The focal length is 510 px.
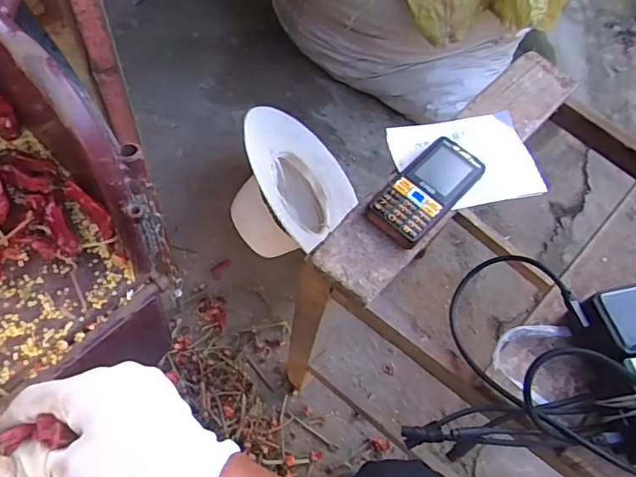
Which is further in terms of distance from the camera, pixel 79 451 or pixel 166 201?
pixel 166 201

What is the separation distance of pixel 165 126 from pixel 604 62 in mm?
922

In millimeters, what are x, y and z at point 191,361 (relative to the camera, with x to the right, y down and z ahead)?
(-205, 200, 819)

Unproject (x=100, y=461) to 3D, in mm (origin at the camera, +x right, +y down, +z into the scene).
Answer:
(-114, 117, 261)

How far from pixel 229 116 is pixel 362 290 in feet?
2.511

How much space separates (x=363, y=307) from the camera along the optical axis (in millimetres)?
465

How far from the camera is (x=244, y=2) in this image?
4.163ft

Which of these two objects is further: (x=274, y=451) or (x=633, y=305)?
(x=274, y=451)

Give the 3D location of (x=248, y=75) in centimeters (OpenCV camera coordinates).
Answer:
(-16.2, -37.7, 117.5)

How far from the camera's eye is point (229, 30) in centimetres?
122.8

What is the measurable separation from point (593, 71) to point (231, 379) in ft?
3.149

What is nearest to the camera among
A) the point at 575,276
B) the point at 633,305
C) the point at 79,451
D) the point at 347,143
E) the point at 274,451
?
the point at 79,451

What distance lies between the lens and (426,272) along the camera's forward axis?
0.957m

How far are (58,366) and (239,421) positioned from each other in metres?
0.372

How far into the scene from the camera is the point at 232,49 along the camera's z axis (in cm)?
120.3

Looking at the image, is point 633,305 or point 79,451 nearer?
point 79,451

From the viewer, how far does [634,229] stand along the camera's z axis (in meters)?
0.497

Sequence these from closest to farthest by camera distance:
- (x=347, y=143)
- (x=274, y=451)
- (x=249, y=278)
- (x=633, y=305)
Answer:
(x=633, y=305), (x=274, y=451), (x=249, y=278), (x=347, y=143)

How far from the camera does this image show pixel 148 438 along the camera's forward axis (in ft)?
0.946

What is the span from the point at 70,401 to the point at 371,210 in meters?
0.302

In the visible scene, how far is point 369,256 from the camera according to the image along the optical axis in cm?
47.5

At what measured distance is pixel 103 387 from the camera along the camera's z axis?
28.8 cm

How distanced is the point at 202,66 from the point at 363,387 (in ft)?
2.613
